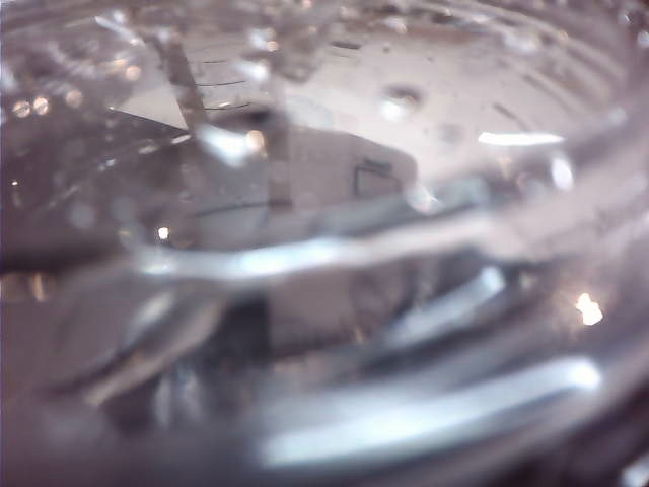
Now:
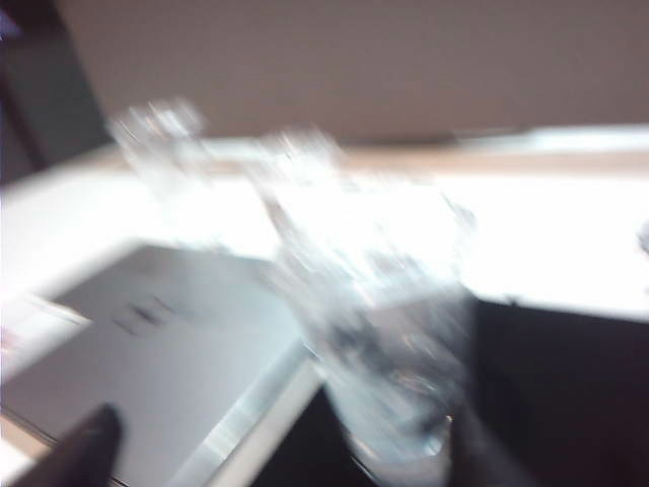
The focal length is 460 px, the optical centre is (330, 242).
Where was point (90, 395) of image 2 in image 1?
out of view
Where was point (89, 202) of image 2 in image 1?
out of view
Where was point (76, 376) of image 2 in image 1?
out of view
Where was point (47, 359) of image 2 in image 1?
out of view
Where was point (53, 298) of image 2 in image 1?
out of view
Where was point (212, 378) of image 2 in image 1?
out of view
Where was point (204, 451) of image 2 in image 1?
out of view
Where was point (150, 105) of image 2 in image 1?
out of view
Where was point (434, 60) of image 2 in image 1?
out of view
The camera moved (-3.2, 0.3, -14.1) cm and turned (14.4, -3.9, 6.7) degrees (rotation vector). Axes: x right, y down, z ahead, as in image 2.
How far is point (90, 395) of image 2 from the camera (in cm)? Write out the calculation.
Same point in image 1: out of view, so can't triangulate
Depth ≈ 31.9 cm
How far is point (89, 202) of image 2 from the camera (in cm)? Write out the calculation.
Same point in image 1: out of view, so can't triangulate
Depth ≈ 84.8 cm
